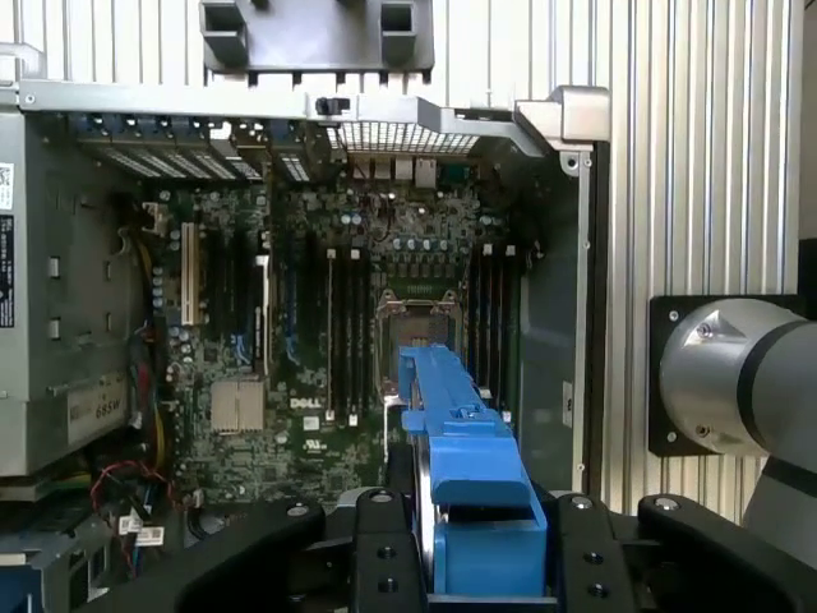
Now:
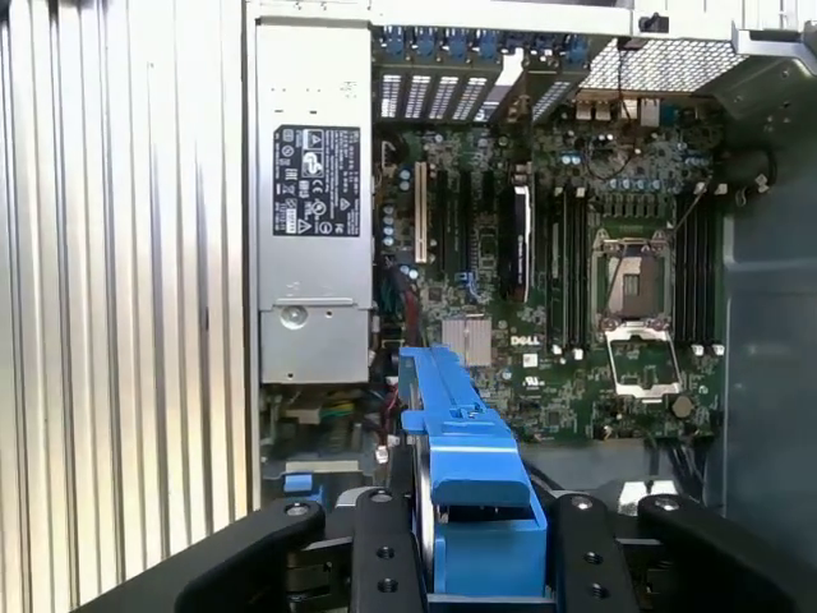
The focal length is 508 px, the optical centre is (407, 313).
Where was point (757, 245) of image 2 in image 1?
[542, 311]
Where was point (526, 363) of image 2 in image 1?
[306, 426]
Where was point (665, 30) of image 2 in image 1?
[345, 112]
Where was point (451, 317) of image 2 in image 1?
[226, 378]
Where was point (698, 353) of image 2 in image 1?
hidden
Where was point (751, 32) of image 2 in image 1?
[456, 110]
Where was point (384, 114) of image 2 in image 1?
[146, 174]
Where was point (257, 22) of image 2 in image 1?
out of view
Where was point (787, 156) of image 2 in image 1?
[550, 225]
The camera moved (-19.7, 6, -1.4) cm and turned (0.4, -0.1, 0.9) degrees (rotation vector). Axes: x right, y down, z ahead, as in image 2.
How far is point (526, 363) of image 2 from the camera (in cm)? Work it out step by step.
Match in image 1: (306, 426)
Lens distortion: small
With the camera's turn undone = (306, 426) rotated by (-0.4, 0.1, -0.9) degrees = (309, 431)
Disparity in x = 309 - 526 = -217 px
Pixels from centre = 309 - 407 = -98 px
Depth = (focal length × move right - pixels from centre × move ahead) / disparity = (508 × (-19.7) - (-98) × (-1.4)) / (-217) = (-10007.6 - 137.2) / (-217) = -10144.8 / (-217) = 46.8 cm
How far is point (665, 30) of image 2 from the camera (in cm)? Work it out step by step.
Match in image 1: (345, 112)
Lens distortion: small
With the camera's turn undone = (345, 112) rotated by (-0.4, 0.1, -0.9) degrees = (343, 117)
Disparity in x = 343 - 665 = -322 px
Pixels from centre = 343 - 407 = -64 px
Depth = (focal length × move right - pixels from centre × move ahead) / disparity = (508 × (-19.7) - (-64) × (-1.4)) / (-322) = (-10007.6 - 89.6) / (-322) = -10097.2 / (-322) = 31.4 cm
